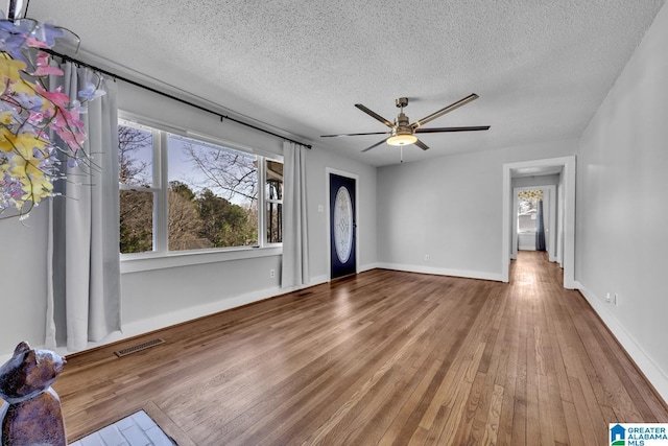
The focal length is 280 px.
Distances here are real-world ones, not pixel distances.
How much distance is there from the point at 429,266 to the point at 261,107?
441 cm

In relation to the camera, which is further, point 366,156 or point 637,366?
point 366,156

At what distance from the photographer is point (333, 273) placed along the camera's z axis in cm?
525

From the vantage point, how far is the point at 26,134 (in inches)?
20.4

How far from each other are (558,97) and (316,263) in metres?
3.86

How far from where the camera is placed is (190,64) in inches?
93.5

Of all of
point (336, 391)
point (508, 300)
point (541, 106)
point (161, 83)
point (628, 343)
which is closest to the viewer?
point (336, 391)

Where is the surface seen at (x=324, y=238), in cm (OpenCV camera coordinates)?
(-18, 28, 496)

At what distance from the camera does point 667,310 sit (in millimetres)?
1672

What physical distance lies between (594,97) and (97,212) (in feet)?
16.3

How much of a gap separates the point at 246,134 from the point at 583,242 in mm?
4950

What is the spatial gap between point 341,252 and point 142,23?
14.3ft

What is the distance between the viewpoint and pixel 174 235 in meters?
3.03

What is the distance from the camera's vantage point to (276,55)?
2.27 metres

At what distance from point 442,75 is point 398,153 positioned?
108 inches

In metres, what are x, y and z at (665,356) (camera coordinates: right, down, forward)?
(2.01, 0.81, 1.69)

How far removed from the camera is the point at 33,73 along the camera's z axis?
0.50 m

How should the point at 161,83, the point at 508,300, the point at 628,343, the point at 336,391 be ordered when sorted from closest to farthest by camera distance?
the point at 336,391, the point at 628,343, the point at 161,83, the point at 508,300

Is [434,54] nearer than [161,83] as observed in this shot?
Yes

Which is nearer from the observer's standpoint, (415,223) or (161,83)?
(161,83)

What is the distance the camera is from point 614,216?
106 inches

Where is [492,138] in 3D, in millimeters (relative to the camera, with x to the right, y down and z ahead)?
(2499, -1336, 4418)

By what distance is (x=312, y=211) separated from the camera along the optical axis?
15.5 ft
